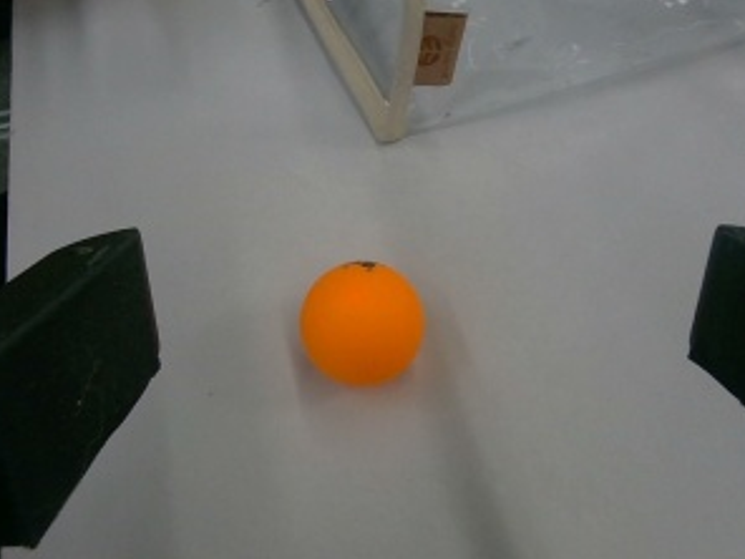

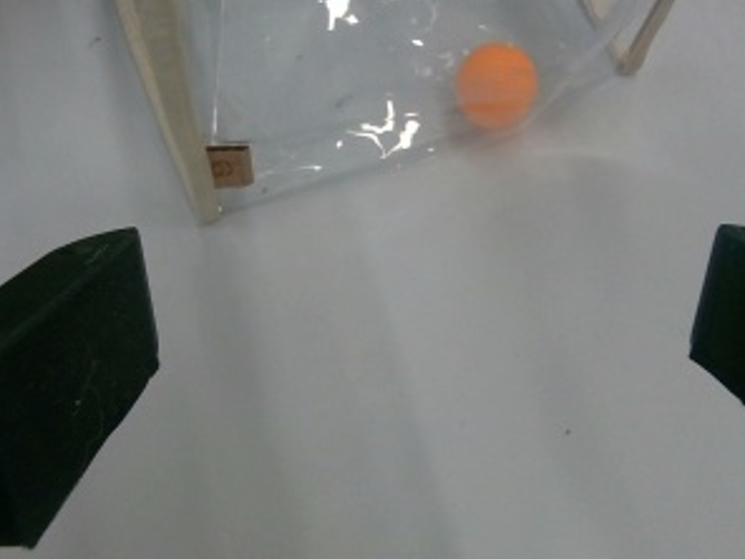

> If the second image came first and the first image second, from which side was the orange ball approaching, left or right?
right
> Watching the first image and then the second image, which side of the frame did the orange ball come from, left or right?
left
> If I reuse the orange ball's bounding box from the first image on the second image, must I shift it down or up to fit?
up
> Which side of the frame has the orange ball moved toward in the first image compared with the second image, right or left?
left
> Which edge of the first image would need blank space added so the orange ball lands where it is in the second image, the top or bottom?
bottom
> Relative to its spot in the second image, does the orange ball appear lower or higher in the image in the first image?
lower
